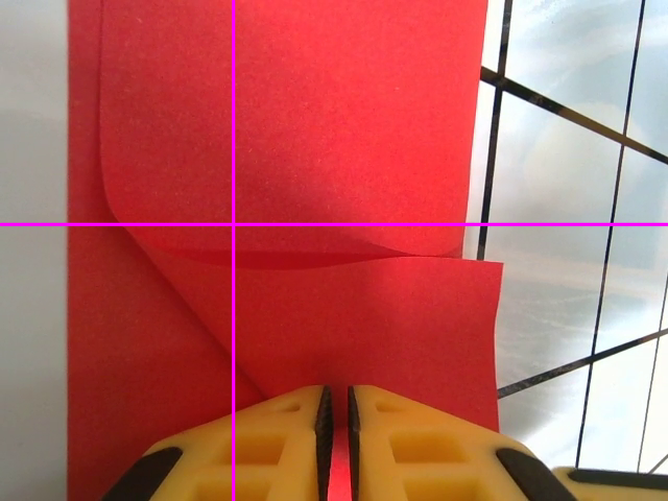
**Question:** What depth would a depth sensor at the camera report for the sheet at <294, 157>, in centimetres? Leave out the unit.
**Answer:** 8.2

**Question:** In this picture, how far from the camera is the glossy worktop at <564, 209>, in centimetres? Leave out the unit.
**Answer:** 15.5

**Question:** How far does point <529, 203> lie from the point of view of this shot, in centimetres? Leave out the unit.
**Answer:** 14.0

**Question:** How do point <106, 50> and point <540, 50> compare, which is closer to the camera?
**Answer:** point <106, 50>

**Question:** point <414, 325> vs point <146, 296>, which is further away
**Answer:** point <414, 325>

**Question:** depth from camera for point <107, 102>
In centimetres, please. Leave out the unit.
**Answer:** 6.2

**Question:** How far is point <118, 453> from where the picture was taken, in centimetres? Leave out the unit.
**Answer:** 6.9

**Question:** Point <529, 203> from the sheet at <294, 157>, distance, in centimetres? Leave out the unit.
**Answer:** 9.4

